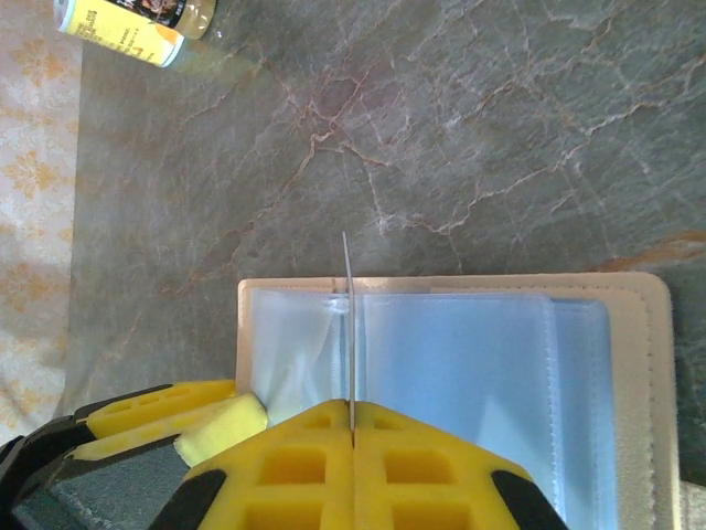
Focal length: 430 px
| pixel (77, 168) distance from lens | 49.1 centimetres |
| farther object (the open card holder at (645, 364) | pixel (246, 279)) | pixel (246, 279) |
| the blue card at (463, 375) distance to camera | 11.3 centimetres |
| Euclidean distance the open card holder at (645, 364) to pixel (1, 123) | 67.8 centimetres |
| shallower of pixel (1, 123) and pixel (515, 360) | pixel (515, 360) |
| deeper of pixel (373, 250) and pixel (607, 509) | pixel (373, 250) |
